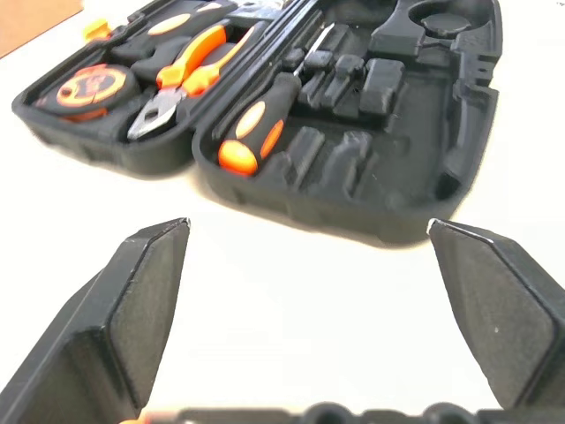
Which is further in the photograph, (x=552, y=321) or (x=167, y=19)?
(x=167, y=19)

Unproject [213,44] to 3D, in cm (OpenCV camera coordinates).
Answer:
(-5.3, -13.1, 27.0)

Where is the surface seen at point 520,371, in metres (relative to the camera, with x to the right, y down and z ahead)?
(0.046, 0.030, 0.066)

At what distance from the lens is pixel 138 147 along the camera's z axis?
0.191 m

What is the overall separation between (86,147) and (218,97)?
86 millimetres

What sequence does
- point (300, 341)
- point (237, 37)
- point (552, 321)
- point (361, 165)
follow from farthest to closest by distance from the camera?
point (237, 37) > point (361, 165) > point (300, 341) > point (552, 321)

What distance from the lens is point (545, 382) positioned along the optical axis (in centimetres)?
6.2

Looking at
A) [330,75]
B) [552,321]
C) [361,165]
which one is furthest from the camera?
[330,75]

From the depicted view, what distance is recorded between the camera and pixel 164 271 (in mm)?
83

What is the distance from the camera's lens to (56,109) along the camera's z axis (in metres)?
0.225

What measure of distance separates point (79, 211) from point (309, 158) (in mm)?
133

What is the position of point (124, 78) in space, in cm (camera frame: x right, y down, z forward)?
(-10.9, -9.4, 24.0)

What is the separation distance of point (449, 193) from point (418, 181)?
0.022m

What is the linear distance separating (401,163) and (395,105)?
0.048m

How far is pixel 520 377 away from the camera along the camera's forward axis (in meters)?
0.066

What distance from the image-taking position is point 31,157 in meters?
0.235

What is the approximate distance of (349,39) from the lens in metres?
0.270

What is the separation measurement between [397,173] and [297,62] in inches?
4.29

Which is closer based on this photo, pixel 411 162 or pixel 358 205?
pixel 358 205

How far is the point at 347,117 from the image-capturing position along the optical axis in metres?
0.214

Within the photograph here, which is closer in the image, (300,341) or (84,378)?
(84,378)

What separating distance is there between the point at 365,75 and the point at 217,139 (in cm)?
10.8

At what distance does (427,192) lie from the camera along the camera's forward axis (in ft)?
0.582
